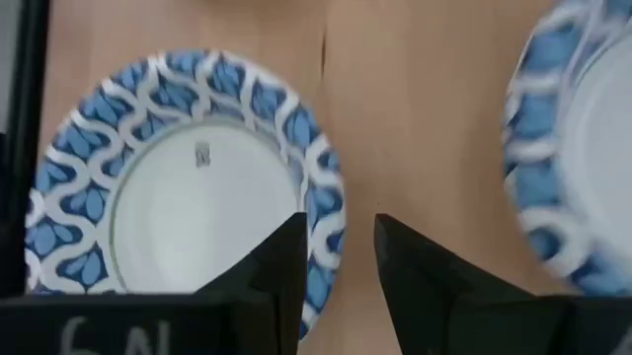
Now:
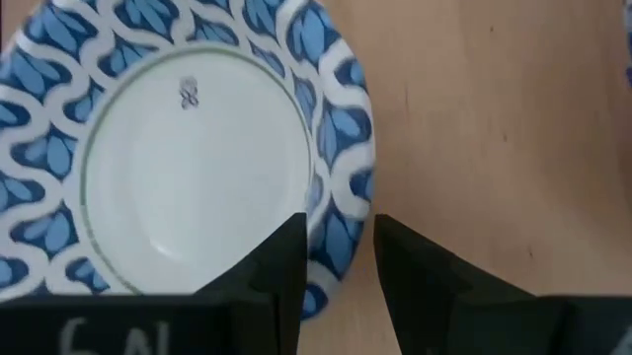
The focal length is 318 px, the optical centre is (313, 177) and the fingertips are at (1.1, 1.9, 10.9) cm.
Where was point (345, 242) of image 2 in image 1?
[321, 287]
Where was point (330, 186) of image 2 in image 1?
[312, 243]
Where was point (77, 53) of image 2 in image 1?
[116, 124]
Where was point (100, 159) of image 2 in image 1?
[126, 206]
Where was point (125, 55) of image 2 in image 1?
[153, 125]
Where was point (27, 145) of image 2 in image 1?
[71, 197]
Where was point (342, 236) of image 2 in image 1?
[318, 283]
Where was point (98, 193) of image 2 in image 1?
[124, 235]
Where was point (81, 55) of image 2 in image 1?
[119, 126]
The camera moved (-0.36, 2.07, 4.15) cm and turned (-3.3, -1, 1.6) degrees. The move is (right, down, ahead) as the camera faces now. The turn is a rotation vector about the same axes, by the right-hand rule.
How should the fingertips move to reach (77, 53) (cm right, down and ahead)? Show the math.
Same point in image 1: (116, 124)
Lens distortion: small
Corrected for the turn = (116, 124) rotated by (3.3, 1, -1.6) degrees = (120, 111)
Disparity in y = 111 - 53 = 58 px
Pixels from centre = 111 - 177 = -66 px
Depth = (focal length × move down - pixels from centre × move ahead) / disparity = (318 × 2.07 - (-66) × 4.15) / 58 = (658.26 - (-273.9)) / 58 = 932.16 / 58 = 16.1 cm
Right of the camera ≈ -12.1 cm
Down from the camera ≈ -6.4 cm
From the fingertips = (right, down, depth) - fingertips = (-12.1, -6.4, 16.1) - (1.1, 1.9, 10.9) = (-13.2, -8.3, 5.2) cm
If I closed now, would that point be between the fingertips? no
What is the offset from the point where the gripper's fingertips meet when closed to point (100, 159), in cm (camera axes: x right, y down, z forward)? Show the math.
Same point in image 1: (126, 206)
Lens distortion: small
Corrected for the turn = (126, 206) rotated by (3.3, 1, -1.6) degrees = (135, 192)
Disparity in x = 135 - 100 = 35 px
Pixels from centre = 135 - 313 = -178 px
Depth = (focal length × move right - pixels from centre × move ahead) / disparity = (318 × (-0.36) - (-178) × 4.15) / 35 = (-114.48 - (-738.7)) / 35 = 624.22 / 35 = 17.8 cm
Right of the camera = (x - centre x) × depth / focal length = (100 - 313) × 17.8 / 318 = -11.9 cm
Down from the camera = (y - centre y) × depth / focal length = (159 - 177) × 17.8 / 318 = -1.0 cm
From the fingertips = (right, down, depth) - fingertips = (-11.9, -1.0, 17.8) - (1.1, 1.9, 10.9) = (-13.0, -2.9, 6.9) cm
If I closed now, would that point be between the fingertips? no
